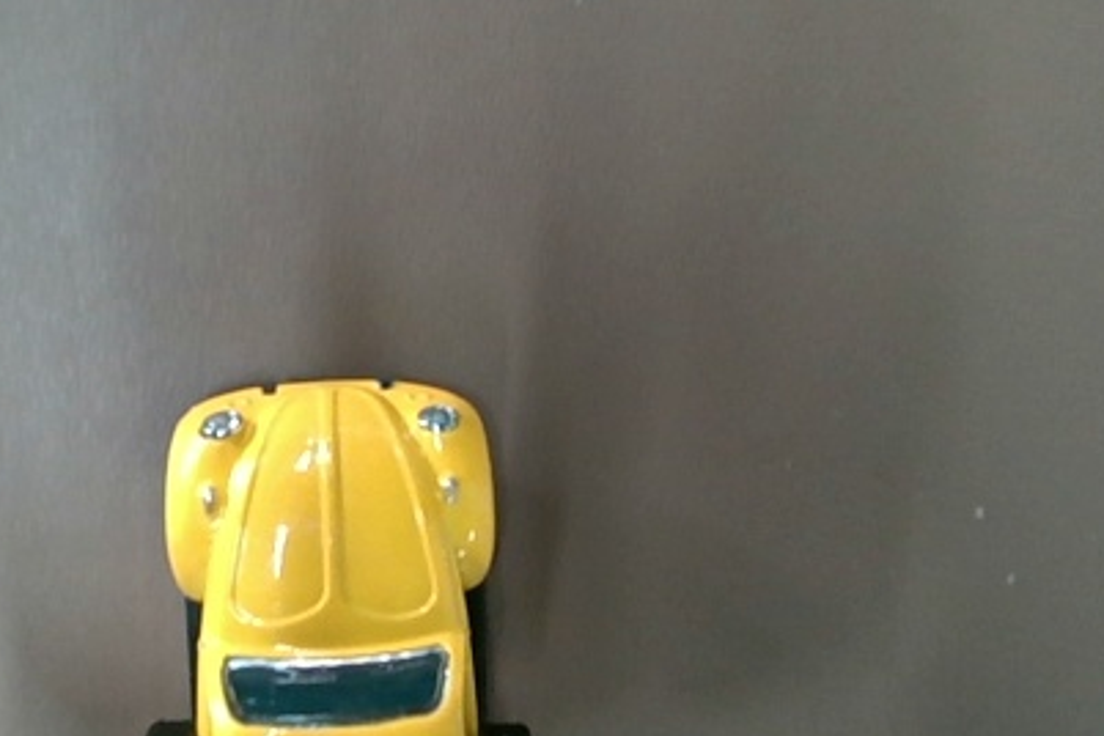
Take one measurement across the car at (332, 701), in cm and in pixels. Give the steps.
Physical size: about 3.7 cm
Opposite edges: (196, 701), (476, 701)
Size in the image = 476 - 196 = 280 px
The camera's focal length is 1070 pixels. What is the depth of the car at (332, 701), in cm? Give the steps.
Distance from the camera = focal length * physical size / size in the image = 1070 * 3.7 / 280 = 14.1 cm
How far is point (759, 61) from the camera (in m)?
0.167
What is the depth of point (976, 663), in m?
0.180
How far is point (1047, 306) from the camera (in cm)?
17.5
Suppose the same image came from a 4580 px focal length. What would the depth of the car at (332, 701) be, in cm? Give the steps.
Distance from the camera = focal length * physical size / size in the image = 4580 * 3.7 / 280 = 60.5 cm
